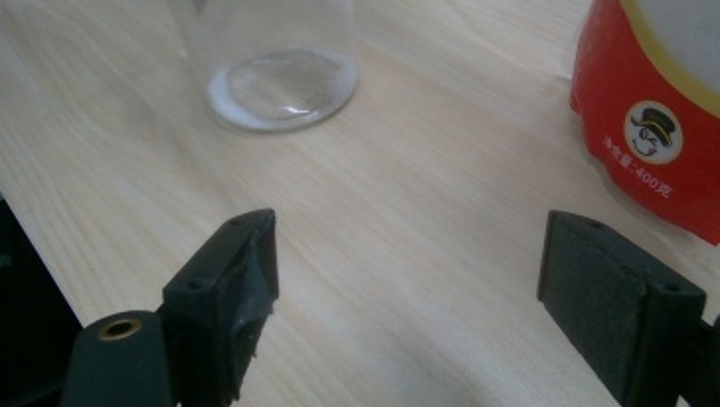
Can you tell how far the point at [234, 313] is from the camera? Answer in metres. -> I'd say 0.072 m.
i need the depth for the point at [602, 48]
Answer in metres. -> Maybe 0.161 m.
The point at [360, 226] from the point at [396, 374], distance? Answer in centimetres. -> Best guess: 5.9 cm.
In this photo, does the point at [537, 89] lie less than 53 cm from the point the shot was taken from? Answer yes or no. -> Yes.
